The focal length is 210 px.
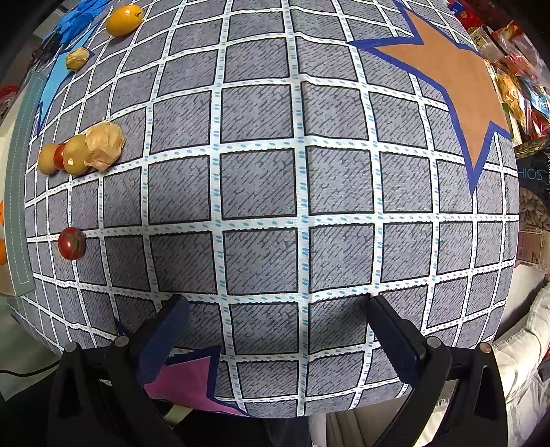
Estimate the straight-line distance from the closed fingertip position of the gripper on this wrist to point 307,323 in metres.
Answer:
0.03

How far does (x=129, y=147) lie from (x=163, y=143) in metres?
0.03

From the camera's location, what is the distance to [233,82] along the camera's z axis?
0.11 meters

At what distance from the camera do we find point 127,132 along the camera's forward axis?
116 millimetres

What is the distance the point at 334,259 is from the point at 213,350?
0.361 feet

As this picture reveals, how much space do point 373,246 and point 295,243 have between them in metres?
0.05

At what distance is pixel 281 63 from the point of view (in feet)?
0.36

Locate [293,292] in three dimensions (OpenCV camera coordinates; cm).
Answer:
(1.2, 3.9, 12.8)

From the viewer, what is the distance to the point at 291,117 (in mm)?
115

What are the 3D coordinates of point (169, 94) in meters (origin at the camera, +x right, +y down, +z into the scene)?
(-0.074, -0.096, 0.113)

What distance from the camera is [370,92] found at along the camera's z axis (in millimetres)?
110

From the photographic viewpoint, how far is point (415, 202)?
0.12 metres

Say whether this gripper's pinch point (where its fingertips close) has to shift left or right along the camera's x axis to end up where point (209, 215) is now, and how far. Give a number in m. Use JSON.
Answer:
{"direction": "left", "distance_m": 0.040}

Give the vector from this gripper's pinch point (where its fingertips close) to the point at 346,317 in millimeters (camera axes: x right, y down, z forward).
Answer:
(49, 24, 1)

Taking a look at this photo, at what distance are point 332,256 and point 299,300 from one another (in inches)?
1.35

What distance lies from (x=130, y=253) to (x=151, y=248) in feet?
0.07

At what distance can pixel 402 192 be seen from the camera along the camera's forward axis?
4.69 inches

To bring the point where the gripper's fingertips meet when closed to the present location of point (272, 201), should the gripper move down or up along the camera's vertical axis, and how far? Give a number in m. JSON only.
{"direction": "up", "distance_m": 0.053}

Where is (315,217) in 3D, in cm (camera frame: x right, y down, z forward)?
(2.4, -0.7, 12.2)

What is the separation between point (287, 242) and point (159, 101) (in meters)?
0.13

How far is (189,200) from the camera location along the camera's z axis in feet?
0.40

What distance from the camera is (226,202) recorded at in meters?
0.12
